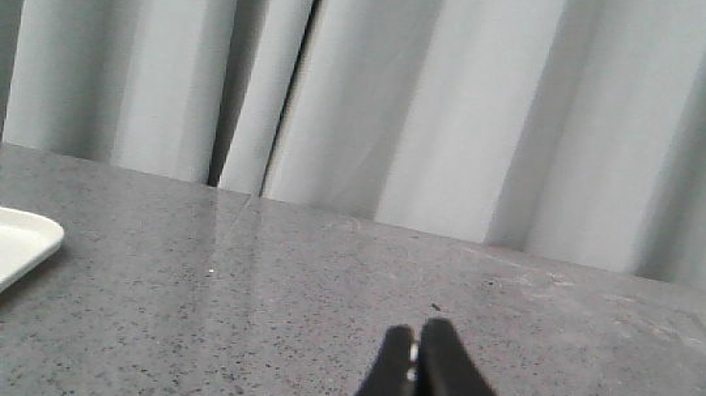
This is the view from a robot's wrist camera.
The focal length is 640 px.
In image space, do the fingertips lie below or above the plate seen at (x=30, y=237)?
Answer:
Below
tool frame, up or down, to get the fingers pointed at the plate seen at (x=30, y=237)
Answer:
Down
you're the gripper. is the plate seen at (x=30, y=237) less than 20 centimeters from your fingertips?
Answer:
Nope
